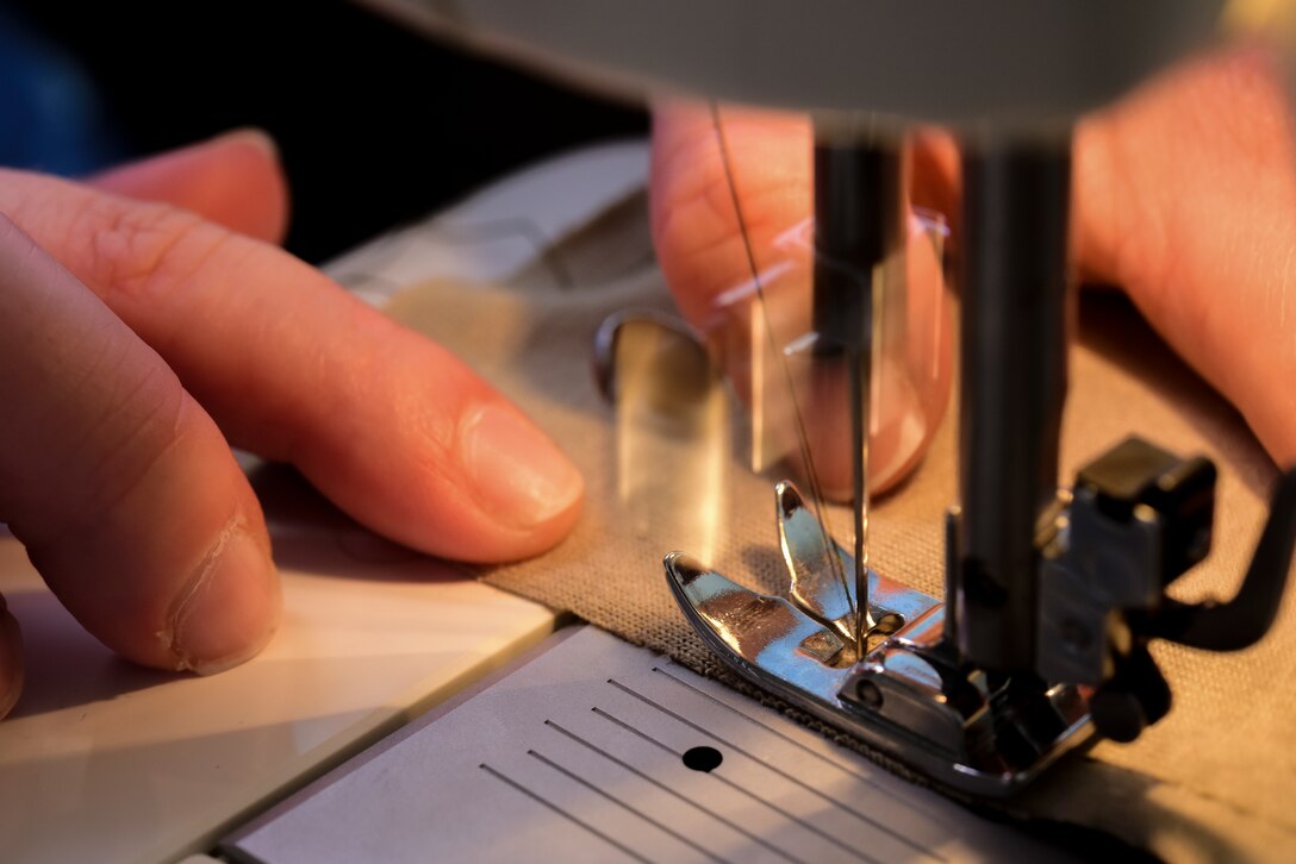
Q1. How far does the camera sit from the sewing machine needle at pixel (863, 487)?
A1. 185 millimeters

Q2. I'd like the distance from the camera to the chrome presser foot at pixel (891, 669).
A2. 181 millimeters

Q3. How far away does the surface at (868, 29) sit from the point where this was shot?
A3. 139 millimeters

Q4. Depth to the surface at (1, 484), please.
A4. 189 millimeters

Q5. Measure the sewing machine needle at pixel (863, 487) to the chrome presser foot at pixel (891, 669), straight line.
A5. 14 millimeters

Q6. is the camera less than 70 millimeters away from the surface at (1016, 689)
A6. No

